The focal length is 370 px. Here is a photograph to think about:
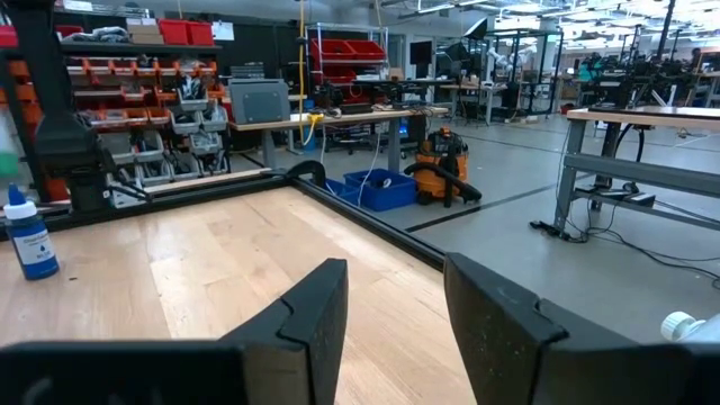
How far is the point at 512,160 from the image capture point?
13.108 feet

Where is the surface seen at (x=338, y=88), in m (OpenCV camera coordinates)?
(-0.200, -1.018, 3.191)

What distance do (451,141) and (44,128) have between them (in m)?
2.625

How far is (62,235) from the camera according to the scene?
578 millimetres

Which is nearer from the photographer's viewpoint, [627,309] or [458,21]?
[627,309]

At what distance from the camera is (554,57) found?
198.06 inches

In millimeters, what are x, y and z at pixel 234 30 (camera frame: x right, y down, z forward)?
(-1293, -1777, 3705)

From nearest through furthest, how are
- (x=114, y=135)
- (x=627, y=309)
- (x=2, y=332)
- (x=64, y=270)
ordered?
(x=2, y=332) < (x=64, y=270) < (x=627, y=309) < (x=114, y=135)

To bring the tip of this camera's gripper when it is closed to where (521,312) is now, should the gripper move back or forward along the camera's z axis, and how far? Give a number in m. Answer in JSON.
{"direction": "back", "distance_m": 0.041}

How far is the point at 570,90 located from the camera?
512.3 centimetres

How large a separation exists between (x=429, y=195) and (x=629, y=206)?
1.325m

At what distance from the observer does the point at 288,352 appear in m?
0.048

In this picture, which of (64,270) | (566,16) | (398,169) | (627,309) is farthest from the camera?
(566,16)

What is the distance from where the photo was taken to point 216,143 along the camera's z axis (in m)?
2.183

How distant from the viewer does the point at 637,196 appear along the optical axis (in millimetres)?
2292

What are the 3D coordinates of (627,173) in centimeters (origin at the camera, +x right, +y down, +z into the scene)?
(135.8, -15.6, 183.9)

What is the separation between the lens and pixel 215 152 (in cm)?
219.9

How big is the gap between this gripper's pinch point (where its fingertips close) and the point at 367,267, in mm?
362

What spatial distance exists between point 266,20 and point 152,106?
7.732 ft

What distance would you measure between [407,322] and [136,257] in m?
0.393

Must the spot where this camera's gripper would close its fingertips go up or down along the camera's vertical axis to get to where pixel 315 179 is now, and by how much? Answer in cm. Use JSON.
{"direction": "up", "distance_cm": 7.5}

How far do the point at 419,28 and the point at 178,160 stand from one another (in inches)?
161.26

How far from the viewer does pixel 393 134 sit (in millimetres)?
3295

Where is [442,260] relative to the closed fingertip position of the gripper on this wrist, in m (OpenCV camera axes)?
(0.092, 0.051, 0.347)

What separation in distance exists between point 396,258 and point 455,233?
6.563ft

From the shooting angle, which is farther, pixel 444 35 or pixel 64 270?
pixel 444 35

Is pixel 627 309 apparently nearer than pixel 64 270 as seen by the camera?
No
